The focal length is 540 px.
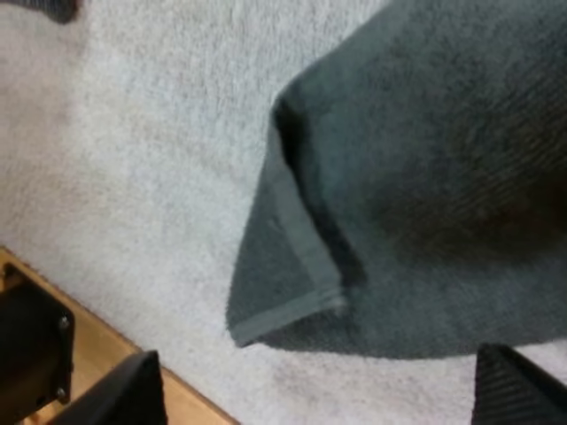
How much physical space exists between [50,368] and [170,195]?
197mm

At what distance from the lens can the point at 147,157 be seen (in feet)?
0.973

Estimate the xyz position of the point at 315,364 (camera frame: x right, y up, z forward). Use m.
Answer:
(0.013, -0.074, 0.280)

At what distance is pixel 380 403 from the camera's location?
264mm

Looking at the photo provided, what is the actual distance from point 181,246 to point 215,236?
0.029 m

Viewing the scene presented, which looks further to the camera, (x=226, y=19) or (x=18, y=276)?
(x=18, y=276)

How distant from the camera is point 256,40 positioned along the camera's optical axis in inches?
9.28

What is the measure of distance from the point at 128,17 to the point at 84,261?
6.65 inches

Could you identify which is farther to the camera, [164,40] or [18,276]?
[18,276]

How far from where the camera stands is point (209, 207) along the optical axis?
0.932 ft

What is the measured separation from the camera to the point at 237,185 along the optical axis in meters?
0.268

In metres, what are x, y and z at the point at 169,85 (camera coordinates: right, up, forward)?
(-0.060, 0.068, 0.271)

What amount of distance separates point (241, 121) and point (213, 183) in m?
0.039

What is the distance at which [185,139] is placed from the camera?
27.7cm

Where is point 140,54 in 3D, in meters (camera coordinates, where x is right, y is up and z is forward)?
(-0.076, 0.084, 0.275)

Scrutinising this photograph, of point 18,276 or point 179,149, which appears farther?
point 18,276

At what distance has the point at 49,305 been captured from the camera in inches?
16.04

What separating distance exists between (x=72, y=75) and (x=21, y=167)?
0.311ft

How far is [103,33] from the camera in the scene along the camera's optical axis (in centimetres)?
28.4

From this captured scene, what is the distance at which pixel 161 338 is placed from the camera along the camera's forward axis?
345mm

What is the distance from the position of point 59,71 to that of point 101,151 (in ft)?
0.168
